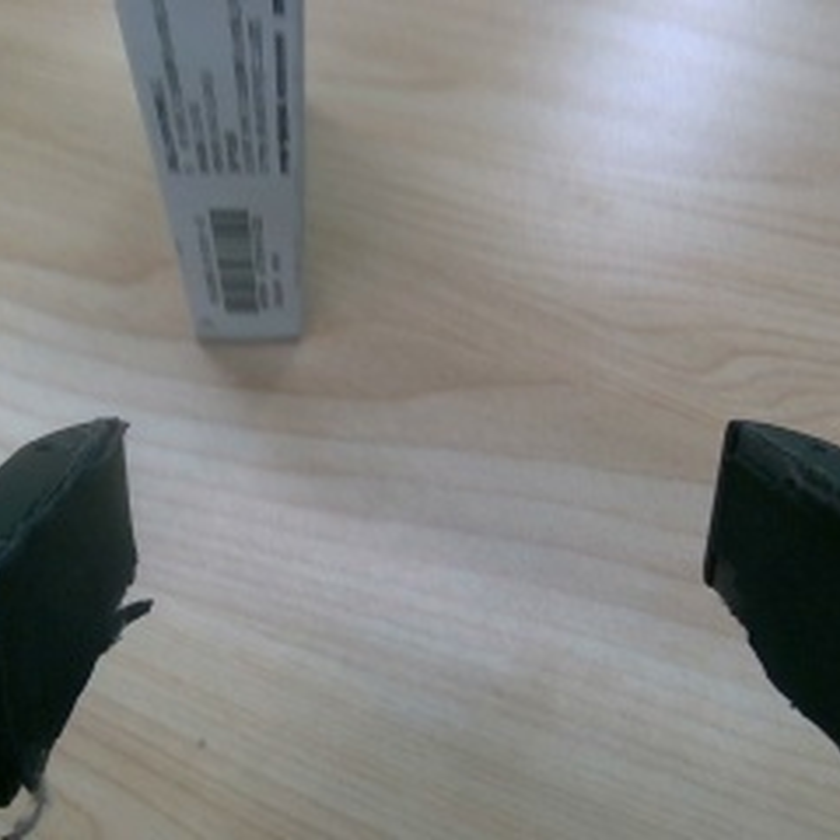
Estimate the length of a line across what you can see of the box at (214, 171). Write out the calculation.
Physical size ≈ 2.8 cm
Edge pixels: (155, 171), (302, 171)
Size in pixels = 302 − 155 = 147 px
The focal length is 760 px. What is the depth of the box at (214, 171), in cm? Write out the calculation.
Distance from the camera = focal length × physical size ÷ size in pixels = 760 × 2.8 ÷ 147 = 14.5 cm
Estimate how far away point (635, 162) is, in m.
0.23
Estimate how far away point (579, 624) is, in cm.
16.7
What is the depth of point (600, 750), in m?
0.15
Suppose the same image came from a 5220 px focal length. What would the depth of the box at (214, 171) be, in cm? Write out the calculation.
Distance from the camera = focal length × physical size ÷ size in pixels = 5220 × 2.8 ÷ 147 = 99.4 cm
